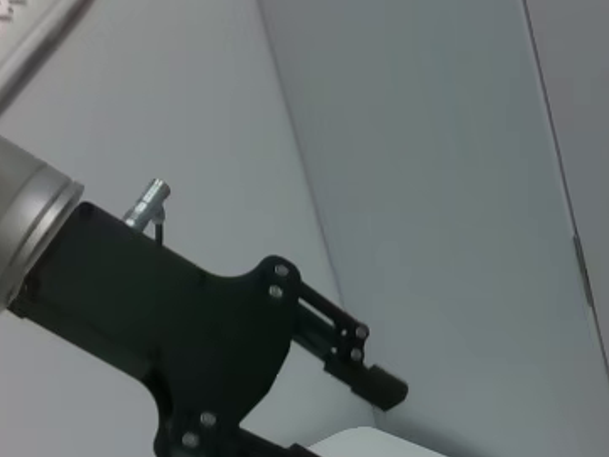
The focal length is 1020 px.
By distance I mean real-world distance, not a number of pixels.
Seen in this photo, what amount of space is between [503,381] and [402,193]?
0.172 metres

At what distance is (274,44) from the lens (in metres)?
0.953

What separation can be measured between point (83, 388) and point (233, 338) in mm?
576

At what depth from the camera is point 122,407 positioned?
3.050 feet

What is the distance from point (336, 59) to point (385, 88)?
75mm

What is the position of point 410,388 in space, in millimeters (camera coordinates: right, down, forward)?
(97, 147, 926)

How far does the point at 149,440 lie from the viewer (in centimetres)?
94.4

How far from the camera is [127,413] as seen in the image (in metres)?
0.932

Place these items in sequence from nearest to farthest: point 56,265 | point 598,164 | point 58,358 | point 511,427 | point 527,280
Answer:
point 56,265, point 598,164, point 527,280, point 511,427, point 58,358

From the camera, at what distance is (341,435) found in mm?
1000

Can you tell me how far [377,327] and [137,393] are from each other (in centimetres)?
22.4

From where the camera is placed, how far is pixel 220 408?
368 millimetres

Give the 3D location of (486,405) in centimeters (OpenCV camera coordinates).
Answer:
(14.6, 14.3, 81.1)

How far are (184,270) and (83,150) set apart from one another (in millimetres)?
551

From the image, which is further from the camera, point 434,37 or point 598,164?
point 434,37

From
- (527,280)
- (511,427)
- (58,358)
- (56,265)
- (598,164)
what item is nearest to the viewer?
(56,265)

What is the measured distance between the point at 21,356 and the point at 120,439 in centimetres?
11.7

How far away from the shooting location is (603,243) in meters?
0.614

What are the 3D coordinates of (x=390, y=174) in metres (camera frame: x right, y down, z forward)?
(0.070, -0.044, 0.831)

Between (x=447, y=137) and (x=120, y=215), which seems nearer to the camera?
(x=447, y=137)

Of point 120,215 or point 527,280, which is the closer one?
point 527,280

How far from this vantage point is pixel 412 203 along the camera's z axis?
32.06 inches

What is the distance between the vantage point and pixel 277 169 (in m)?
0.974
